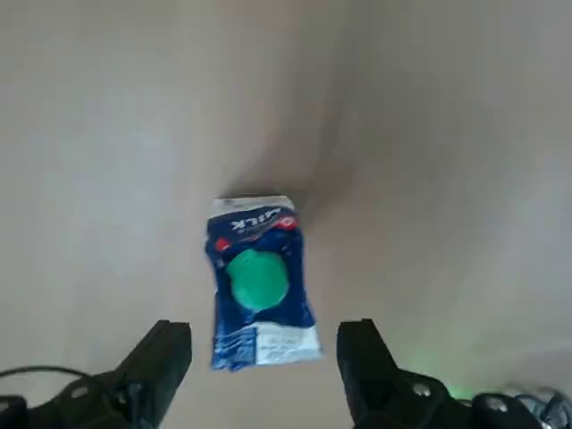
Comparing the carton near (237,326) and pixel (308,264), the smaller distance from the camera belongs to the carton near (237,326).
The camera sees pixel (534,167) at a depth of 0.407 m.
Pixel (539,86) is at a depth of 0.382 m.
